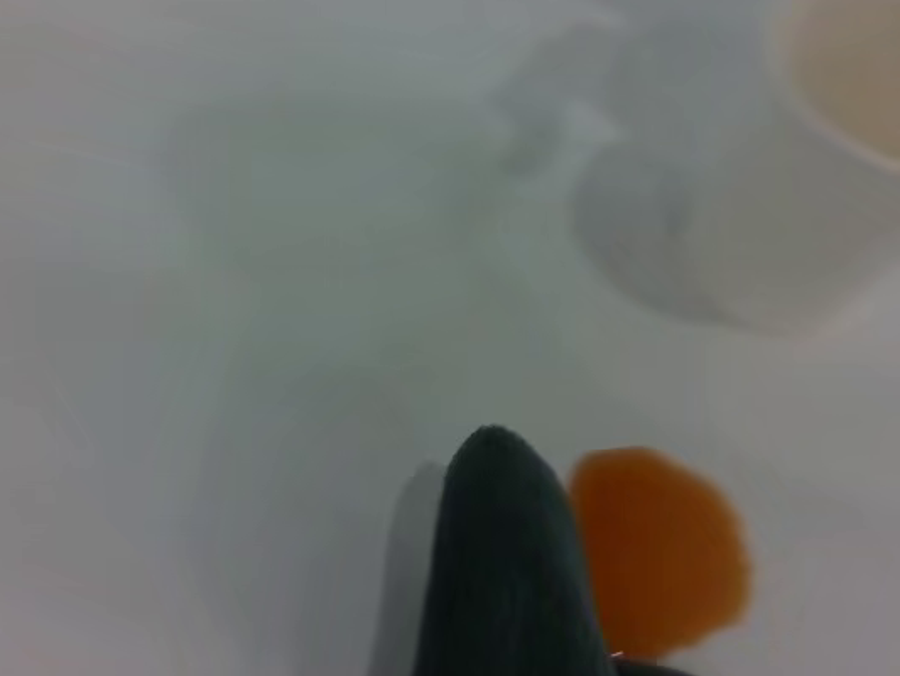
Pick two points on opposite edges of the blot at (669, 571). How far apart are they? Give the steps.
Actual size ≈ 4.9 cm
Edge pixels: (642, 449), (687, 646)
Size in the image = √((687 − 642)² + (646 − 449)²) = 202 px
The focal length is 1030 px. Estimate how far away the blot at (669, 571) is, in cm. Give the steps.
Depth = focal length × actual size ÷ size in the image = 1030 × 4.9 ÷ 202 = 25.0 cm
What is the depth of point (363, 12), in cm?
34.1
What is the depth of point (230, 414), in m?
0.261
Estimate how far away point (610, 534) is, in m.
0.254
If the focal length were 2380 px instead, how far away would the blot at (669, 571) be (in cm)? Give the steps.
Depth = focal length × actual size ÷ size in the image = 2380 × 4.9 ÷ 202 = 57.7 cm
